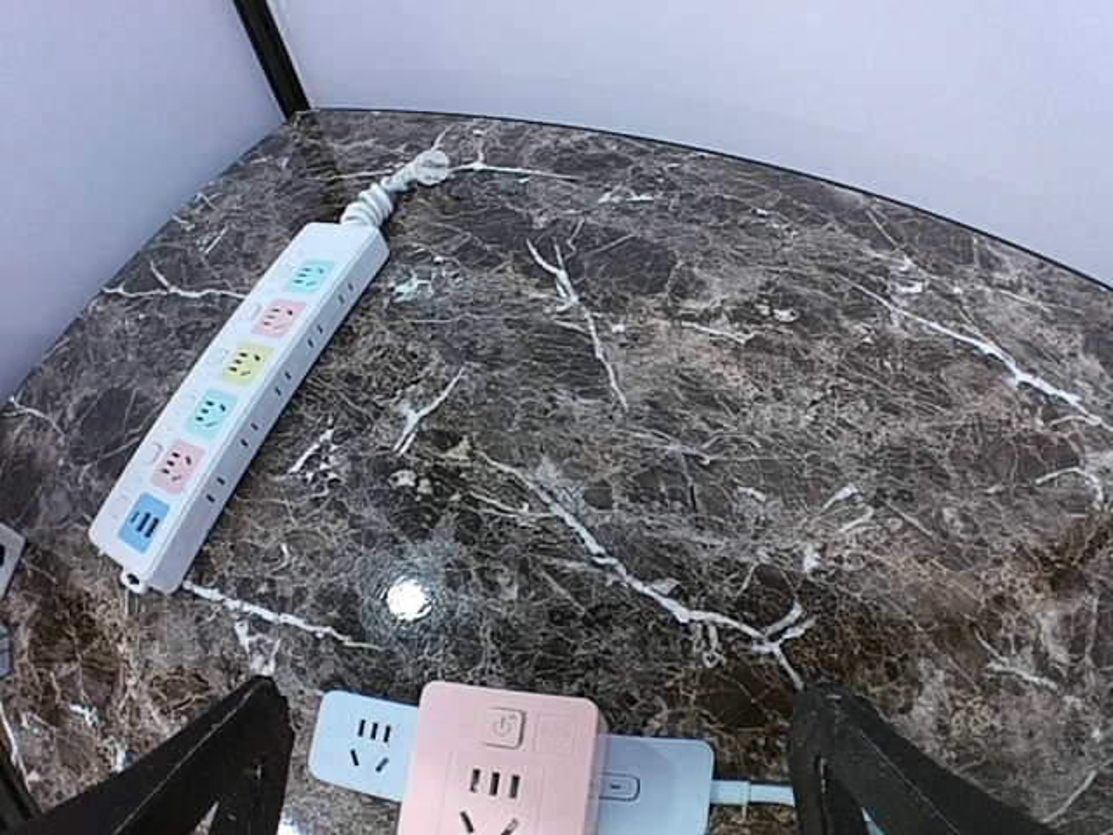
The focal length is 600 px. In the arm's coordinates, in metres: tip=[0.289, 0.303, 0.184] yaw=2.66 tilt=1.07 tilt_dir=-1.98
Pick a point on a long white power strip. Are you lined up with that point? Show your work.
Long white power strip: pixel (160, 512)
Spot straight below the gripper: (583, 750)
Offset right in the picture ~ -0.255 m
Offset up in the picture ~ 0.121 m
Picture right, in the arm's axes = (cos(yaw), sin(yaw)) = (cos(2.66), sin(2.66)) = (-0.886, 0.463)
Picture up, in the arm's axes = (-sin(yaw), cos(yaw)) = (-0.463, -0.886)
Move = offset right * picture right + offset up * picture up = -0.255 * (-0.886, 0.463) + 0.121 * (-0.463, -0.886) = (0.170, -0.225) m
New position = tip + move = (0.289, 0.303) + (0.170, -0.225) = (0.459, 0.078) m
Length of the move = sqrt(0.170**2 + (-0.225)**2) = 0.282 m
Lined up (within 0.02 m)? 0.282 >= 0.02, so no
